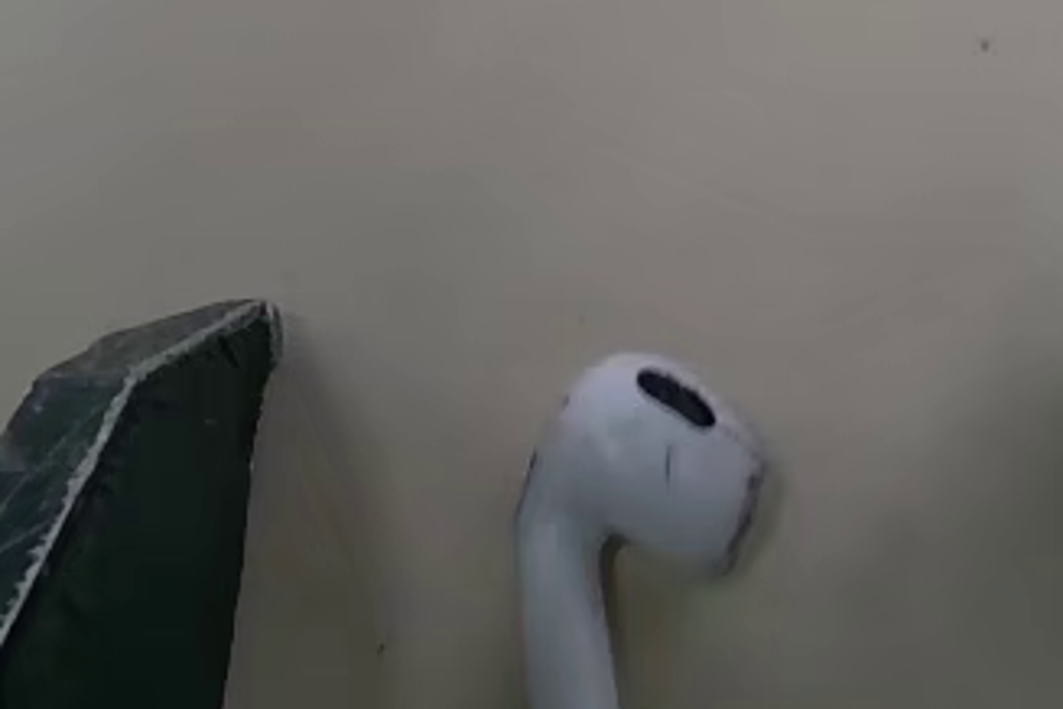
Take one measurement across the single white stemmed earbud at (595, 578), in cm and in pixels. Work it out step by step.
True size ≈ 2.6 cm
Edge pixels: (527, 701), (701, 388)
Size in pixels = √((701 - 527)² + (701 - 388)²) = 358 px
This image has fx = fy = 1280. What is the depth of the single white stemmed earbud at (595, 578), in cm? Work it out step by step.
Distance from the camera = focal length · true size / size in pixels = 1280 · 2.6 / 358 = 9.3 cm
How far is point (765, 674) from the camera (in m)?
0.095
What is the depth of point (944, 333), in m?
0.105
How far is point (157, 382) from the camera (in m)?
0.079
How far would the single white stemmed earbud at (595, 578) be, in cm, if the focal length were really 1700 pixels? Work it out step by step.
Distance from the camera = focal length · true size / size in pixels = 1700 · 2.6 / 358 = 12.3 cm
